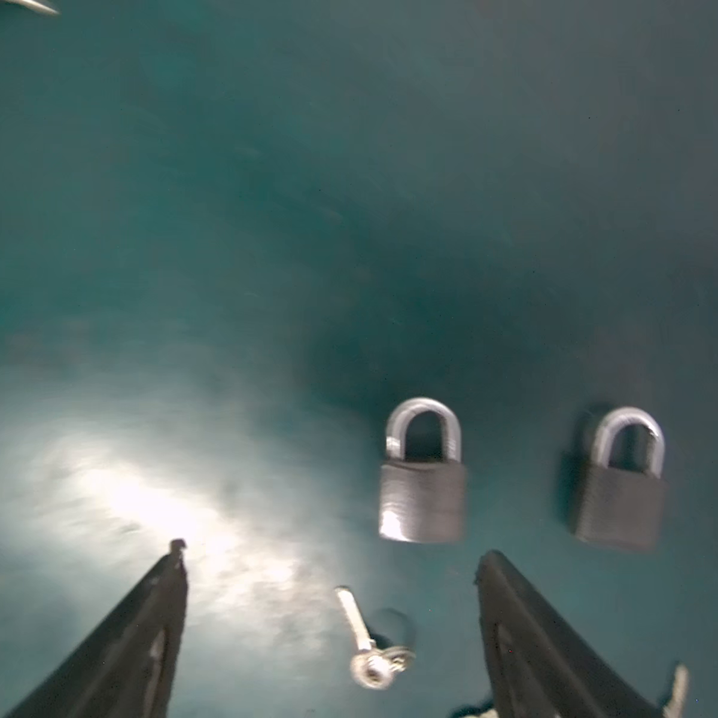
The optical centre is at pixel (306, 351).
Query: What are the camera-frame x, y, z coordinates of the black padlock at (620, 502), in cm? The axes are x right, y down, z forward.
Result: 11.0, 5.6, 15.6
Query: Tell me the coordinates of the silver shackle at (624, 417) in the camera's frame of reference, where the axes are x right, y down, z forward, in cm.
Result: 11.5, 2.6, 15.9
